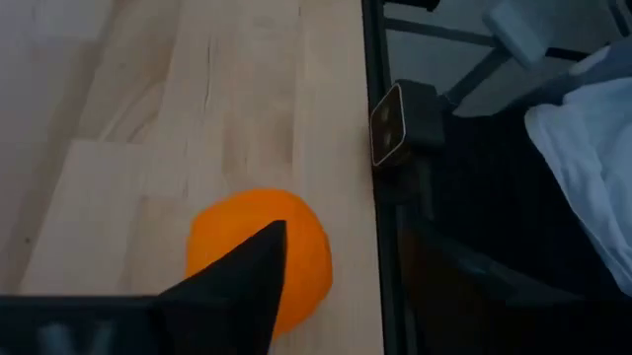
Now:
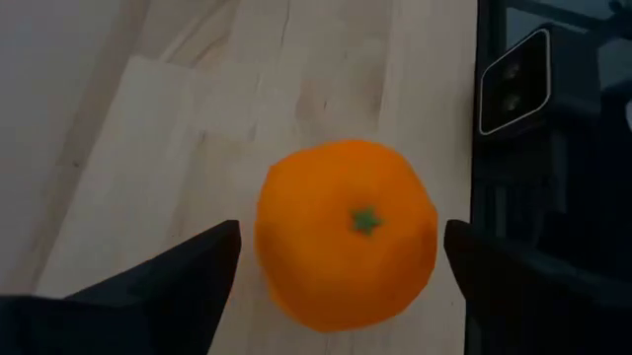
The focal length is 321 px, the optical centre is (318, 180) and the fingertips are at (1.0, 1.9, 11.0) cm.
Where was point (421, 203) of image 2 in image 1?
[312, 235]
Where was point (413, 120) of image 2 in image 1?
[321, 161]
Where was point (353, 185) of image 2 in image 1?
[256, 227]
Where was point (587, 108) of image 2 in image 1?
[435, 140]
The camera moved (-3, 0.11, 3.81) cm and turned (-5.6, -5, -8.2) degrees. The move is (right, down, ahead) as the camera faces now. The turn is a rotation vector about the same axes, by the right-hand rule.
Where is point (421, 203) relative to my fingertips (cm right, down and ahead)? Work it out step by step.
In image 1: (312, 235)
Lens distortion: small
With the camera's turn undone = (312, 235) rotated by (5.6, 5, 8.2) degrees = (334, 204)
Disparity in x = 334 - 421 = -87 px
Pixels from centre = 334 - 318 = 16 px
Depth = (focal length · move right - pixels from centre · move ahead) / disparity = (321 · (-3) - 16 · 3.81) / (-87) = (-963 - 60.96) / (-87) = -1023.96 / (-87) = 11.8 cm
Right of the camera = (x - centre x) · depth / focal length = (421 - 318) · 11.8 / 321 = 3.8 cm
Down from the camera = (y - centre y) · depth / focal length = (203 - 180) · 11.8 / 321 = 0.8 cm
From the fingertips = (right, down, depth) - fingertips = (3.8, 0.8, 11.8) - (1.0, 1.9, 11.0) = (2.8, -1.1, 0.8) cm
Would the fingertips close on that exact spot? maybe
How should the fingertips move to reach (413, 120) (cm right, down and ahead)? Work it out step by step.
In image 1: (321, 161)
Lens distortion: small
With the camera's turn undone = (321, 161) rotated by (5.6, 5, 8.2) degrees = (354, 132)
Disparity in x = 354 - 413 = -59 px
Pixels from centre = 354 - 318 = 36 px
Depth = (focal length · move right - pixels from centre · move ahead) / disparity = (321 · (-3) - 36 · 3.81) / (-59) = (-963 - 137.16) / (-59) = -1100.16 / (-59) = 18.6 cm
Right of the camera = (x - centre x) · depth / focal length = (413 - 318) · 18.6 / 321 = 5.5 cm
Down from the camera = (y - centre y) · depth / focal length = (120 - 180) · 18.6 / 321 = -3.5 cm
From the fingertips = (right, down, depth) - fingertips = (5.5, -3.5, 18.6) - (1.0, 1.9, 11.0) = (4.5, -5.4, 7.6) cm
Would the fingertips close on that exact spot? no
